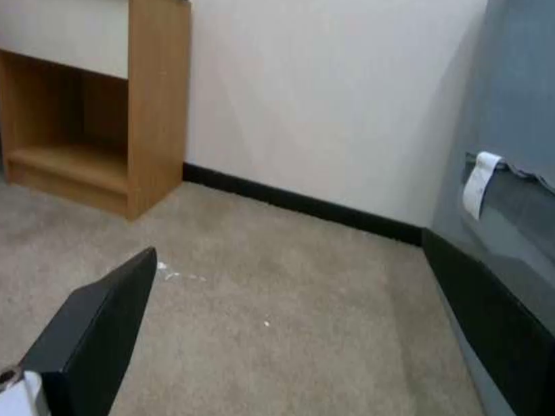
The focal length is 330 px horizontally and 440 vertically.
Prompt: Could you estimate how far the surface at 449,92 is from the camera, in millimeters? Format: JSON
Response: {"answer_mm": 964}

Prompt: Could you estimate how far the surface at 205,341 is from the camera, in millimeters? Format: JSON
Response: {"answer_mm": 585}

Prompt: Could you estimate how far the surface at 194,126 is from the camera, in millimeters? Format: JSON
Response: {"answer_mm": 1125}

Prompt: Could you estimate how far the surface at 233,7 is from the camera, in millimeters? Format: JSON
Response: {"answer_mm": 1015}

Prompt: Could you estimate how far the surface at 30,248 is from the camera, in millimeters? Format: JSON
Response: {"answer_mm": 693}

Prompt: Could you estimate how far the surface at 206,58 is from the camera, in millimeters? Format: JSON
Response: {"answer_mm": 1063}

